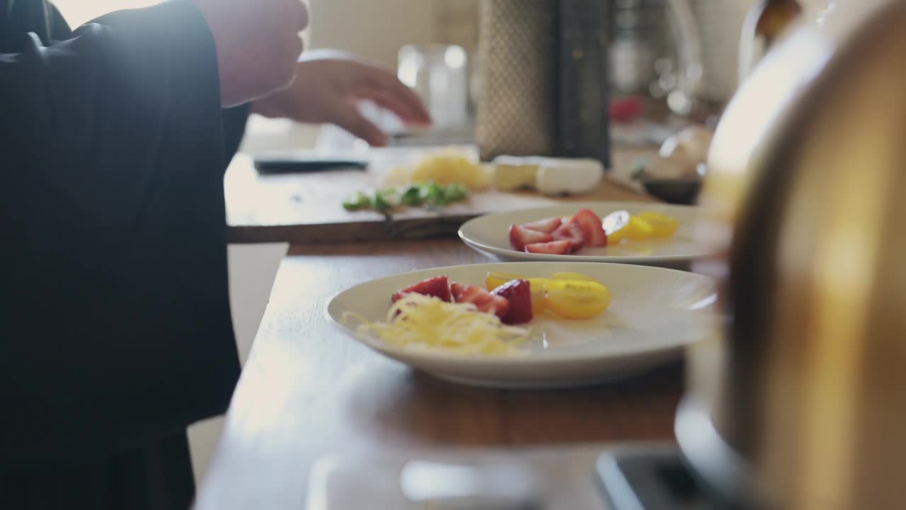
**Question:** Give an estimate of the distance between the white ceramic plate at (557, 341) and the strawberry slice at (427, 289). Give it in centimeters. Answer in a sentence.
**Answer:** The distance separating the white ceramic plate at (557, 341) and the strawberry slice at (427, 289) is roughly 10.4 cm.

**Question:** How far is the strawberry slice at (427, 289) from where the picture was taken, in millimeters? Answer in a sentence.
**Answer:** The camera sees the strawberry slice at (427, 289) at a depth of 963 mm.

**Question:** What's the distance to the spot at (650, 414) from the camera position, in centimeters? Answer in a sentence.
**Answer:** Looking through the camera, the spot at (650, 414) is about 81.5 cm away.

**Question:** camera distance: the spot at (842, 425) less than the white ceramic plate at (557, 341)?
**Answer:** Yes

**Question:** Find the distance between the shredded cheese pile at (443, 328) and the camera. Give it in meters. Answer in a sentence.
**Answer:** The shredded cheese pile at (443, 328) sits 0.872 m from the camera.

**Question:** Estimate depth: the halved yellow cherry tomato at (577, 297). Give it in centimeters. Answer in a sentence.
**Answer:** The distance between the lens and the halved yellow cherry tomato at (577, 297) is 95.0 cm.

